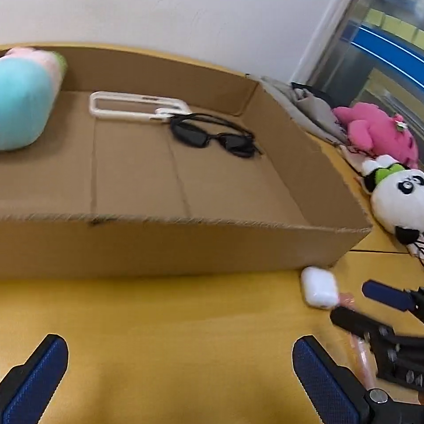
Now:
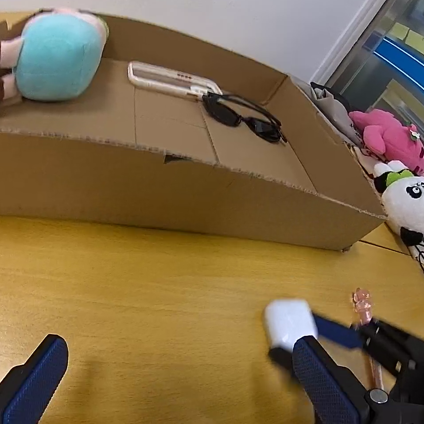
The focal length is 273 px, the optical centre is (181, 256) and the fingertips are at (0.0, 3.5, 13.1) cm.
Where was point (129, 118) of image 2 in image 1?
[86, 159]
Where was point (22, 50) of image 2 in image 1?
out of view
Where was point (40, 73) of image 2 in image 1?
out of view
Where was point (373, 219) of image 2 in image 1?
[356, 234]
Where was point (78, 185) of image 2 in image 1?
[21, 253]
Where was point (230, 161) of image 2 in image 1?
[196, 192]
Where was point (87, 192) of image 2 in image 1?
[32, 257]
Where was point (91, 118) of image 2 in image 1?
[49, 164]
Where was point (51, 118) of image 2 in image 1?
[10, 169]
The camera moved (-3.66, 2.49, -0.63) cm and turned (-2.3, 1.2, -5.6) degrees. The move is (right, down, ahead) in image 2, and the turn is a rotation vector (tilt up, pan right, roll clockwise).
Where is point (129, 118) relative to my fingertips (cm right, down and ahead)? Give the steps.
Same point in image 1: (86, 159)
Lens distortion: noticeable, but triangulation still works here
With the camera's turn undone = (86, 159) rotated by (2.3, -1.2, 5.6) degrees = (89, 136)
Parallax in x = 89 - 129 = -40 px
Pixels from centre = 89 - 181 = -92 px
Depth = (focal length * move right - pixels from centre * move ahead) / parallax = (273 * (-3.66) - (-92) * (-0.63)) / (-40) = (-999.18 - 57.96) / (-40) = -1057.14 / (-40) = 26.4 cm
Right of the camera ≈ -5.6 cm
Down from the camera ≈ -14.9 cm
From the fingertips = (right, down, depth) - fingertips = (-5.6, -14.9, 26.4) - (0.0, 3.5, 13.1) = (-5.6, -18.4, 13.3) cm
Between the fingers? no
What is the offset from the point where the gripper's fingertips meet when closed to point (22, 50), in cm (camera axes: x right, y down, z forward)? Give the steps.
Same point in image 1: out of view, so can't triangulate
Estimated depth ≈ 16.0 cm
Right of the camera ≈ -14.3 cm
Down from the camera ≈ -18.5 cm
From the fingertips = (right, down, depth) - fingertips = (-14.3, -18.5, 16.0) - (0.0, 3.5, 13.1) = (-14.3, -22.0, 2.9) cm
Between the fingers? no
